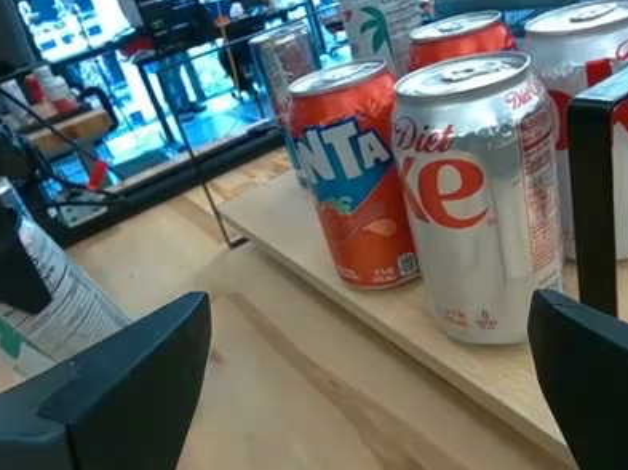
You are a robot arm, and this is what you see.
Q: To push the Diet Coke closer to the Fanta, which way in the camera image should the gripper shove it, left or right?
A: left
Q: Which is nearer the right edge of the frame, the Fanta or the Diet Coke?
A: the Diet Coke
